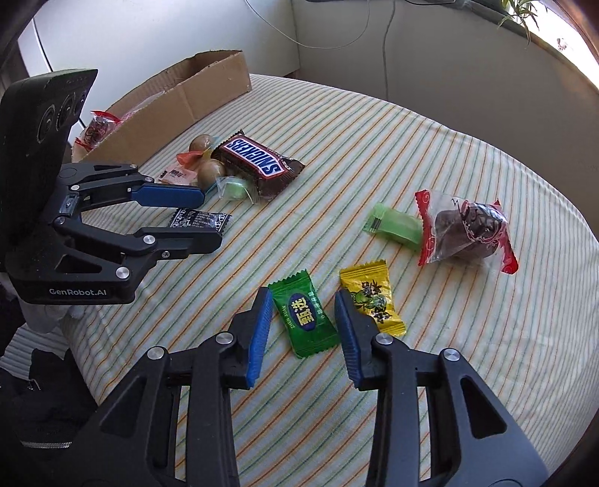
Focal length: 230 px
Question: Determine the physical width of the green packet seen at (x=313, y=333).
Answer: Around 2.1 cm

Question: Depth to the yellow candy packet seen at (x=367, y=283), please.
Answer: Around 12.2 cm

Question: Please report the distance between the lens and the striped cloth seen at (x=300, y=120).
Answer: Around 21.4 cm

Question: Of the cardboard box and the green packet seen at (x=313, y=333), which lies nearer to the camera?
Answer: The green packet

